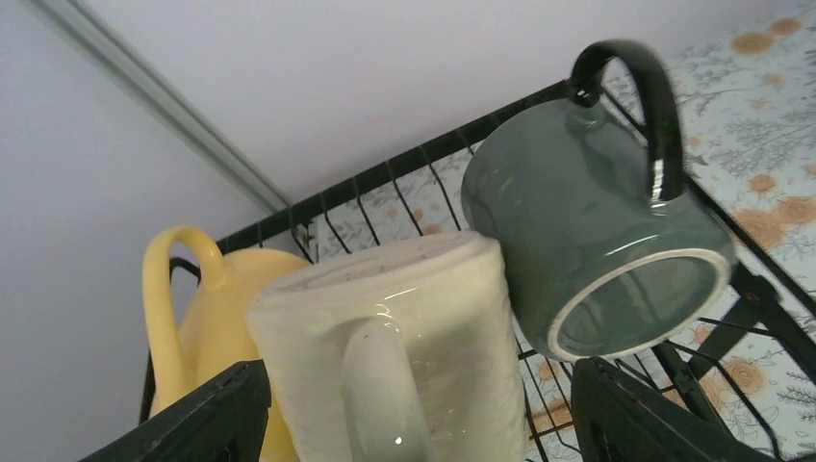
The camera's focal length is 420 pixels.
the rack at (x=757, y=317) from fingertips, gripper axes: right 5.3 in, down 1.1 in, forward 2.4 in
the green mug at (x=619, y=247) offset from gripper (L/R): right 2.6 in
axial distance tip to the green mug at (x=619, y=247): 2.0 in
